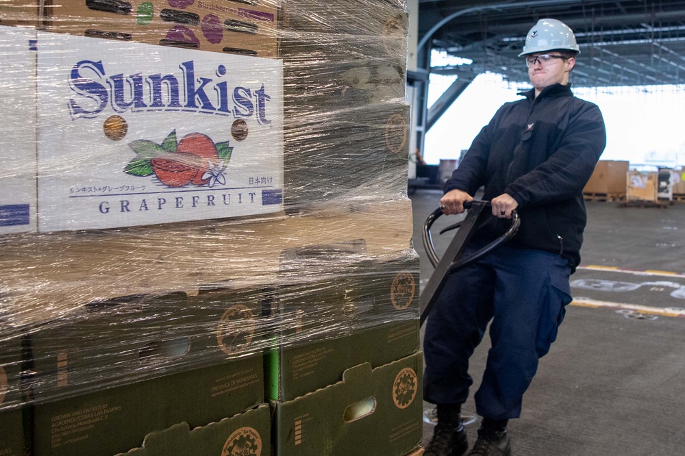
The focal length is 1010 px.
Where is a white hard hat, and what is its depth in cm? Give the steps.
Location: (549, 38)
Edges: (525, 40), (575, 35)
Apparent size = √((575 - 525)² + (40 - 35)²) = 50 px
True size ≈ 20.8 cm
Distance from the camera = focal length · true size / apparent size = 1010 · 20.8 / 50 = 420.2 cm
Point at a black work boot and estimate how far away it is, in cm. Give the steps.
Location: (448, 433)
Edges: (443, 455), (453, 405)
Apparent size = √((453 - 443)² + (455 - 405)²) = 51 px
True size ≈ 22.0 cm
Distance from the camera = focal length · true size / apparent size = 1010 · 22.0 / 51 = 435.7 cm
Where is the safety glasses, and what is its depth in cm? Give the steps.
Location: (542, 59)
Edges: (525, 61), (568, 57)
Apparent size = √((568 - 525)² + (61 - 57)²) = 43 px
True size ≈ 18.2 cm
Distance from the camera = focal length · true size / apparent size = 1010 · 18.2 / 43 = 427.5 cm
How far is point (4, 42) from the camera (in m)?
2.761
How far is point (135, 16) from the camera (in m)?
2.957
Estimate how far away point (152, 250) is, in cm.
301.8
